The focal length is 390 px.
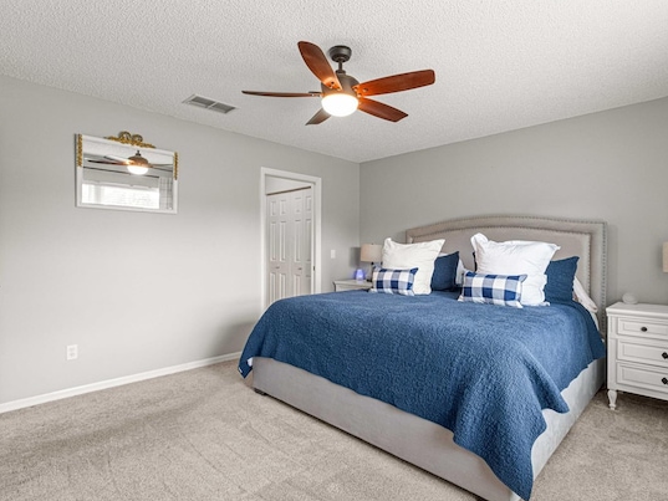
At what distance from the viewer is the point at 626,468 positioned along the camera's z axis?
81.0 inches

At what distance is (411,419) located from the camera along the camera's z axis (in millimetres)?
2089

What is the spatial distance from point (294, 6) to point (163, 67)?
1.24 metres

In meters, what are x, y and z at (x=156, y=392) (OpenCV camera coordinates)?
(-1.48, 1.19, 3.30)

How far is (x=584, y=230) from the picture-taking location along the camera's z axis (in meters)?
3.39

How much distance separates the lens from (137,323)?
3624 millimetres

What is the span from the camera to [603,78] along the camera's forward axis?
2.74m

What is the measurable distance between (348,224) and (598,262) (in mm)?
3078

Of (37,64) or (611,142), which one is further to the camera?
(611,142)

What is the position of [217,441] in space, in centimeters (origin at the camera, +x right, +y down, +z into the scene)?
(-72, 119, 243)

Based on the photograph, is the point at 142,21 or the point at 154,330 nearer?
the point at 142,21

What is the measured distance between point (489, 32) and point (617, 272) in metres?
2.40

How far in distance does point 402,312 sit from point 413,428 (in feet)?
2.24

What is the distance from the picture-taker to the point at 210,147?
4110 millimetres

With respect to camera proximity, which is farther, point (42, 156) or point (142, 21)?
point (42, 156)

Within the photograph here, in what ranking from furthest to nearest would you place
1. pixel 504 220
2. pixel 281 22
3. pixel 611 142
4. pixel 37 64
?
pixel 504 220 → pixel 611 142 → pixel 37 64 → pixel 281 22

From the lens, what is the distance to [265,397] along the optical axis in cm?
313

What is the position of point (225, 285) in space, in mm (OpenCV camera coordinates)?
(-1164, 377, 4247)

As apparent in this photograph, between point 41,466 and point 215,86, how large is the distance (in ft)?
8.90

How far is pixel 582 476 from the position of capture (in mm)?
1986

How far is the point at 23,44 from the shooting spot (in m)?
2.52

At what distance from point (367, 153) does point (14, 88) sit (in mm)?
3496

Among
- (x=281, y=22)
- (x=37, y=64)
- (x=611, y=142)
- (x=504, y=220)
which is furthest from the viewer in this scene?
(x=504, y=220)
